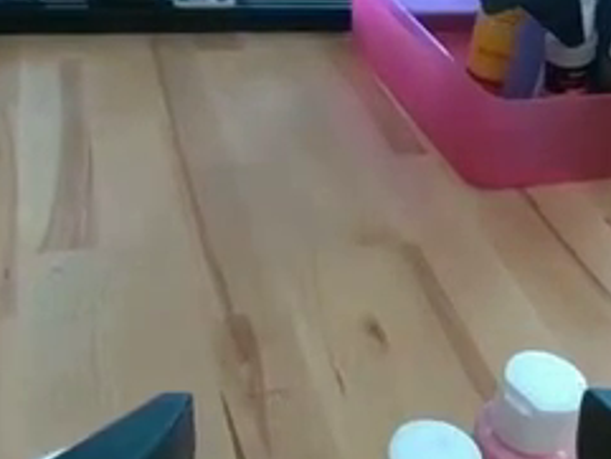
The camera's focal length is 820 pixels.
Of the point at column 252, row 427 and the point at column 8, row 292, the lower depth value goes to the point at column 252, row 427.
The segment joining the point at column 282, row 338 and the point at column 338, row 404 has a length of 1.9 inches.
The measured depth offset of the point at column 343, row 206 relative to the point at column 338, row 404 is 5.2 inches.
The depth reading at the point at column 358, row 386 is 15.0 inches.
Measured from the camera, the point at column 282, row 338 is 15.9 inches away.
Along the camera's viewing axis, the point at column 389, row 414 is 14.5 inches out.
